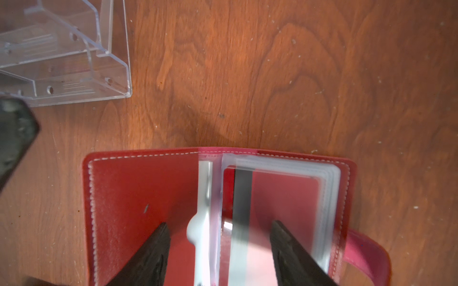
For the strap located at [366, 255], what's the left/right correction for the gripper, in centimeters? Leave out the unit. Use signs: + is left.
-8.4

